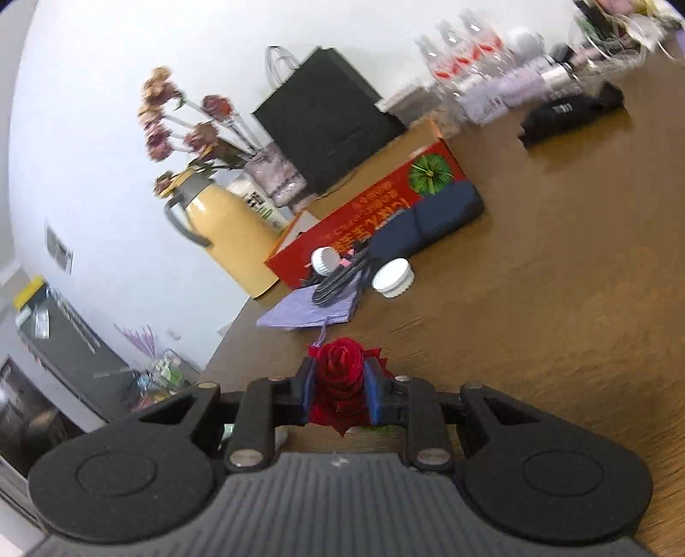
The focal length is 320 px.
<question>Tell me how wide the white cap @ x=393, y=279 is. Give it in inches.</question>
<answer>1.5in</answer>
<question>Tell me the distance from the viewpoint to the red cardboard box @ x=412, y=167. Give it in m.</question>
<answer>0.365m</answer>
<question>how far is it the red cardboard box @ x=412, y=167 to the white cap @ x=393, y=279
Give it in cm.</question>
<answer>16.1cm</answer>
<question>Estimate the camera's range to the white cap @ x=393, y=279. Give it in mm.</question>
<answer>294mm</answer>
